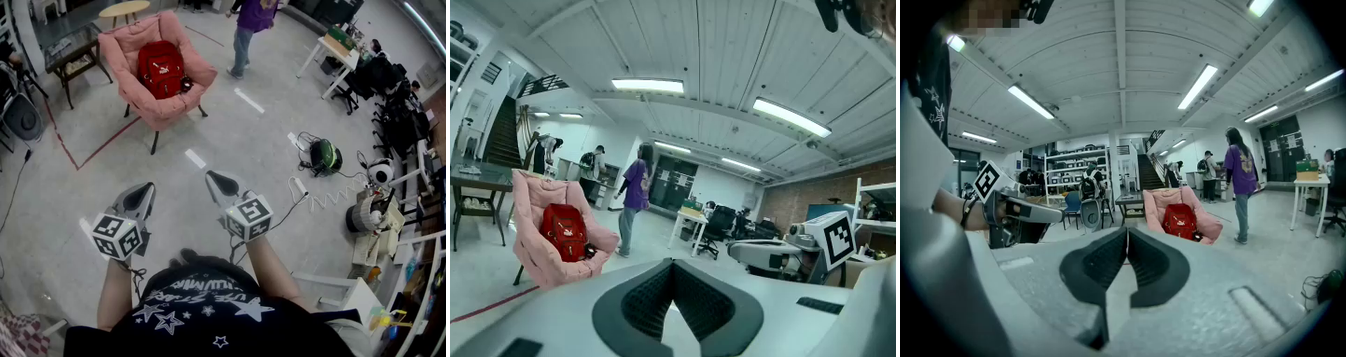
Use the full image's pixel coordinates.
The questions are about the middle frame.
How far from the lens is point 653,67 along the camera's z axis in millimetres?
2075

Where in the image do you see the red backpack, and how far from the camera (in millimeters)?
(564, 232), 789 millimeters

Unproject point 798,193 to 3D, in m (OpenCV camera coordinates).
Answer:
(3.802, 0.366, 3.447)

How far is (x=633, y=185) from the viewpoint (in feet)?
5.750

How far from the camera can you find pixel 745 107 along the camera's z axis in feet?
7.704

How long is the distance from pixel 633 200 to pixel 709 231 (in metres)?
1.919

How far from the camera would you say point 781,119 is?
2177 millimetres

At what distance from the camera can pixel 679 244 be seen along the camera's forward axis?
3.023 metres

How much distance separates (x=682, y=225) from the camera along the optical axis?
4287 millimetres

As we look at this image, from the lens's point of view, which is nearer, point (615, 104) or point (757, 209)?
point (615, 104)

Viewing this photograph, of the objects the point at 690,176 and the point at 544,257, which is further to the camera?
the point at 690,176

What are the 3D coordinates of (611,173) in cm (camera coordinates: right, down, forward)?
(-180.4, -18.7, 397.6)

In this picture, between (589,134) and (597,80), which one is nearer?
(597,80)

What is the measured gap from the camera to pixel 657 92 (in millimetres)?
2706

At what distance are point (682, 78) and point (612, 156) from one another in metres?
2.976

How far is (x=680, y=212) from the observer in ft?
8.827

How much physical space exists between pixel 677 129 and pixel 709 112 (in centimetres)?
176.6

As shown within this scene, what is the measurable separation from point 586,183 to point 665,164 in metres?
2.720
